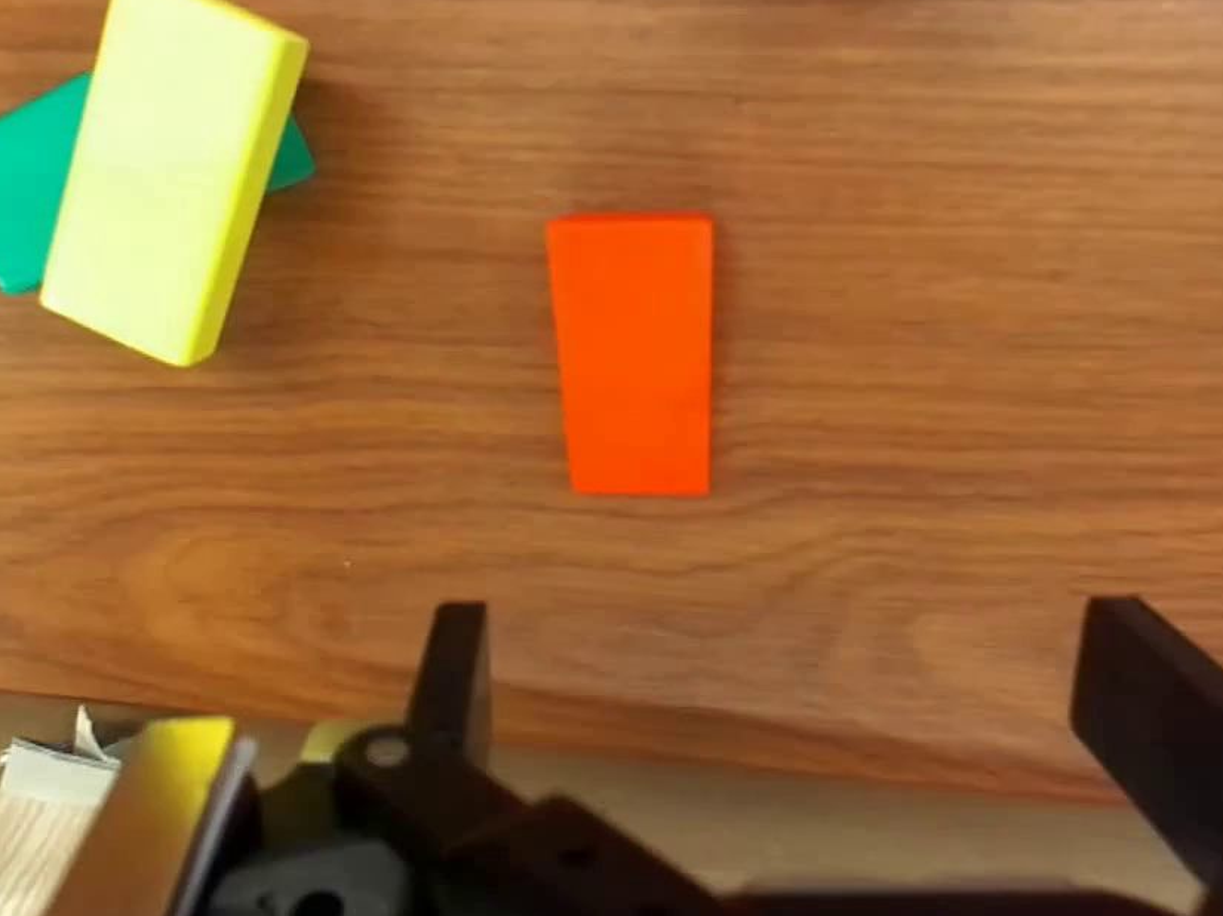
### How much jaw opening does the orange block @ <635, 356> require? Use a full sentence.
A gripper closing on the orange block @ <635, 356> needs an opening of about 1.2 inches.

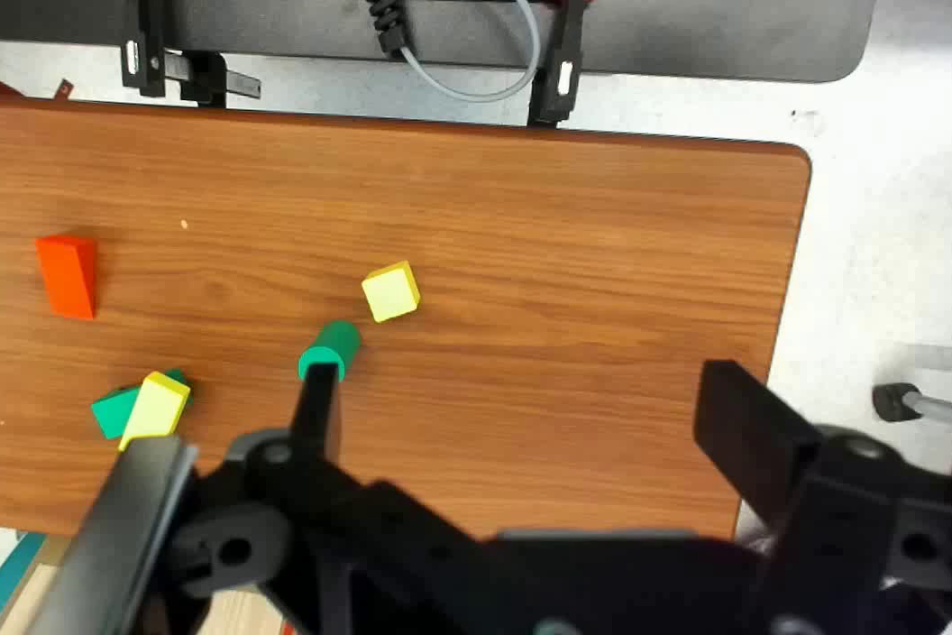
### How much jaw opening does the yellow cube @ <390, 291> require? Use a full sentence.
A gripper closing on the yellow cube @ <390, 291> needs an opening of about 1.4 inches.

